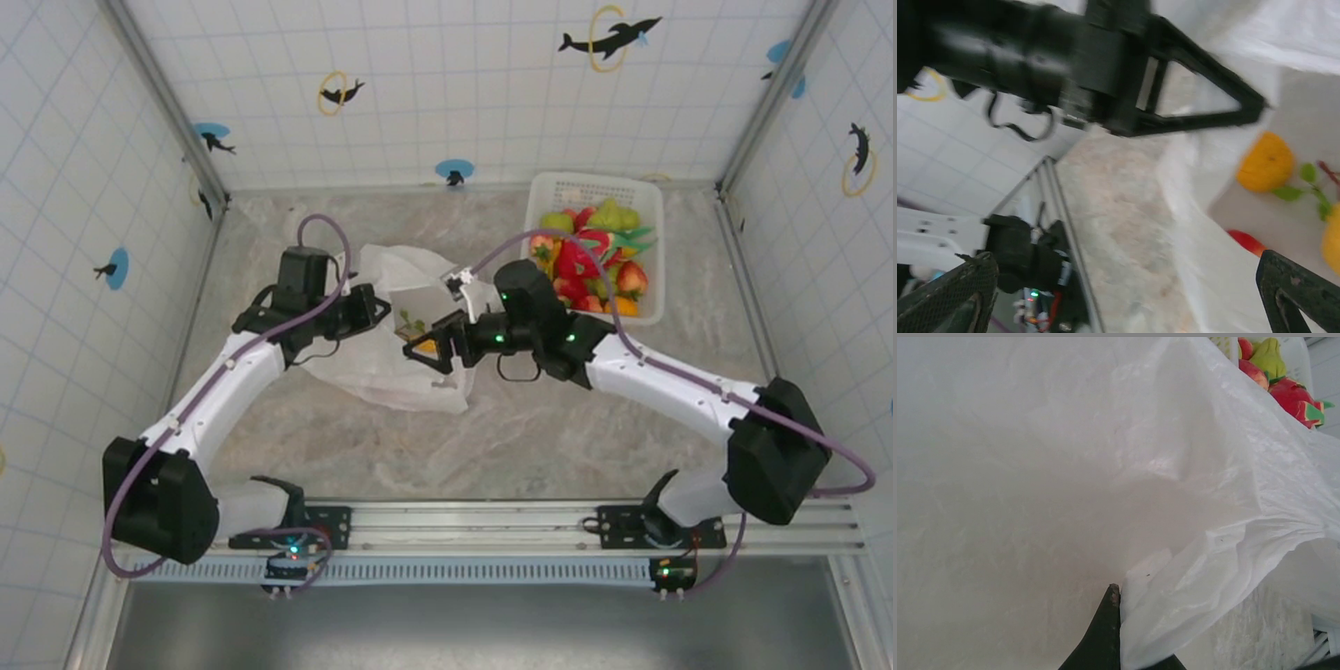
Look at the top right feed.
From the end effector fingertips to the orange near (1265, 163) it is 247 mm.
